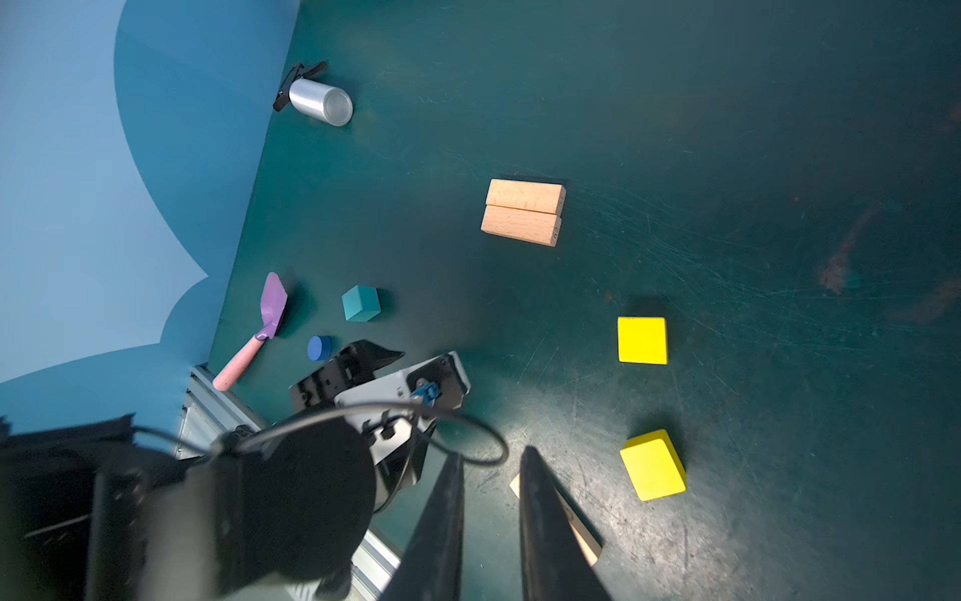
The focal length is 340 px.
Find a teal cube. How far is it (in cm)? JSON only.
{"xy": [361, 303], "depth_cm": 39.0}
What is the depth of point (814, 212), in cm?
22.1
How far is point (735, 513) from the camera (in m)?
0.219
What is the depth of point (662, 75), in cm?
28.3
